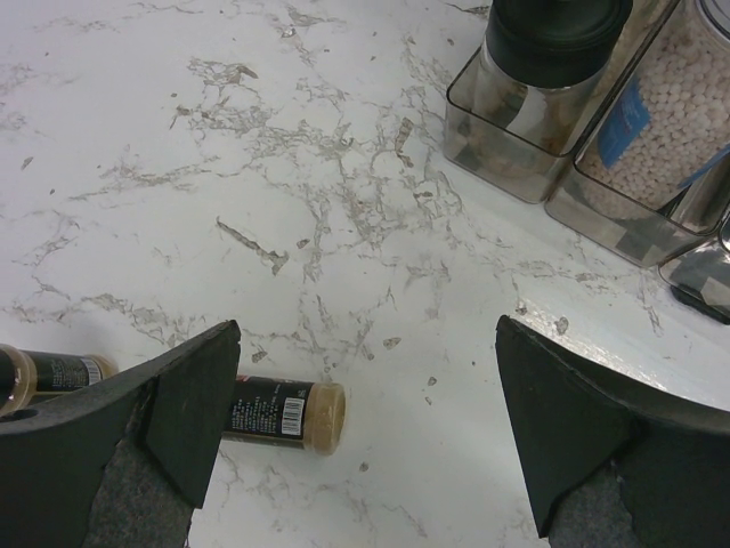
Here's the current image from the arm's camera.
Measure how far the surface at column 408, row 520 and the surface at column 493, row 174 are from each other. About 8.4 inches, straight-line.
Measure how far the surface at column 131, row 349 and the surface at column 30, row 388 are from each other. About 2.8 inches, straight-line.
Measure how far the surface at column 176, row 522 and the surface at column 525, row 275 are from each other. About 9.3 inches, straight-line.
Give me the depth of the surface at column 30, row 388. Estimated at 8.9 inches.
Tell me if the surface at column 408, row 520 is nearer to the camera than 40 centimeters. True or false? true
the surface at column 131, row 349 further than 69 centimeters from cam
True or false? false
